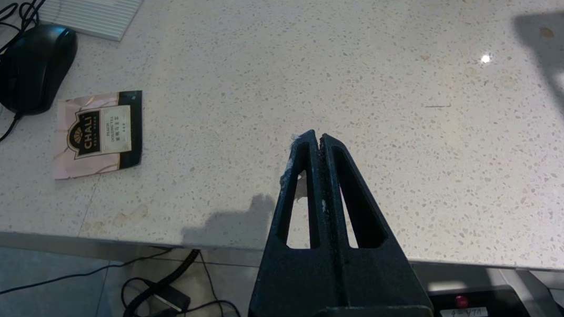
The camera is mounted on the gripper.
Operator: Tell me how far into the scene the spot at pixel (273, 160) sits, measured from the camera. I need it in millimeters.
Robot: 347 mm
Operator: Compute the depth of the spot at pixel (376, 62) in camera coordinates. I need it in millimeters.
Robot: 374 mm
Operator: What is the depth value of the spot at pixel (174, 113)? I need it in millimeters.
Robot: 377 mm
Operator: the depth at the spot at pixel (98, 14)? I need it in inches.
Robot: 17.0 in
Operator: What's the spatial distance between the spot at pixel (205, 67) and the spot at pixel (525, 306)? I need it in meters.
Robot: 0.945 m
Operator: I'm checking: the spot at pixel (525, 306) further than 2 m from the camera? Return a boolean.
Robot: false
